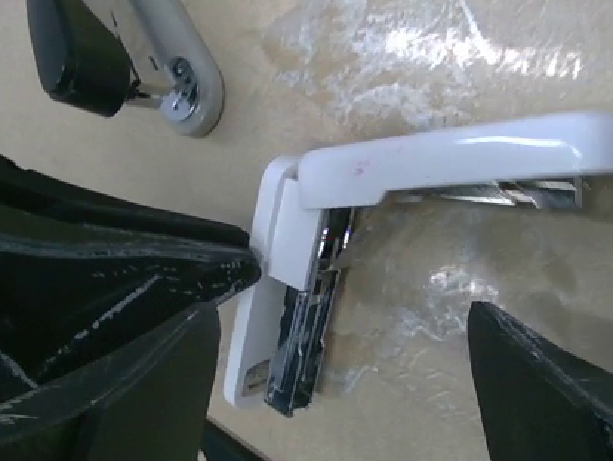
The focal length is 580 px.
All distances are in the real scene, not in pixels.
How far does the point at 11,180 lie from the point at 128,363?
100 mm

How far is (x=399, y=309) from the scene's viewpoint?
0.693ft

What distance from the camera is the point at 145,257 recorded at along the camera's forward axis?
184 mm

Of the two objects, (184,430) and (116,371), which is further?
(184,430)

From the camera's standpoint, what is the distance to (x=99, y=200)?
19.2 cm

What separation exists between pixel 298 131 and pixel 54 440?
18.1 cm

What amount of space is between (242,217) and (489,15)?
13.2 cm

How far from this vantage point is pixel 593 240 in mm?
166

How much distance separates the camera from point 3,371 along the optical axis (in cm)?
16.4

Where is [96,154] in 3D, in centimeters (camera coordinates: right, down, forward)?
(-11.4, -4.1, 32.8)

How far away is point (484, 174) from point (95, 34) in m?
0.156

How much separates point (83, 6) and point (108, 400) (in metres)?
0.192

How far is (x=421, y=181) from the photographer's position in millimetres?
170

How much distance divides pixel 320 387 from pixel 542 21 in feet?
0.518

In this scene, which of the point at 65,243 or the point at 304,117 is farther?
the point at 304,117

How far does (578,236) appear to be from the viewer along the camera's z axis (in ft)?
0.554

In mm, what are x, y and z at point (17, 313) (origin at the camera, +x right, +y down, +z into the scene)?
(-83, 24, 172)

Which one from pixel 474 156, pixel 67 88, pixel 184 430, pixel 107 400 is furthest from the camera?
pixel 67 88

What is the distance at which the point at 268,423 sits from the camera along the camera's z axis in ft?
0.851

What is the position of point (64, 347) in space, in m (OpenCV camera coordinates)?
(-0.073, 0.036, 0.180)

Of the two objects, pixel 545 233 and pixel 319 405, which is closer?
pixel 545 233

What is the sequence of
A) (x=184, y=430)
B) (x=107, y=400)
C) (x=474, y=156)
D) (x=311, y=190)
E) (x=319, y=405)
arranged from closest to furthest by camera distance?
(x=107, y=400), (x=184, y=430), (x=474, y=156), (x=311, y=190), (x=319, y=405)

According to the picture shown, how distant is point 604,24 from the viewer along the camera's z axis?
0.160 m
